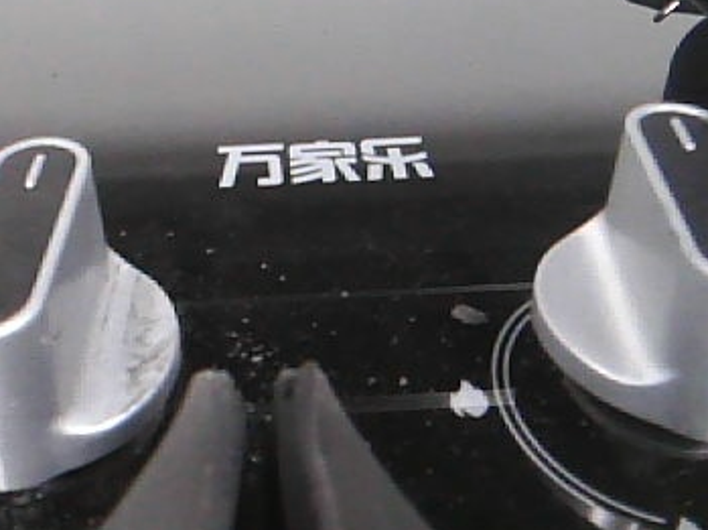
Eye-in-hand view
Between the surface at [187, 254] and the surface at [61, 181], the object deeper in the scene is the surface at [187, 254].
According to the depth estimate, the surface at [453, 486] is 160 mm from the camera.
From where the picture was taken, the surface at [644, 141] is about 152 mm away.
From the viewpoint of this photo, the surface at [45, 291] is 127 mm away.
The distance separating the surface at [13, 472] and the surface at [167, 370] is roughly 25 mm.
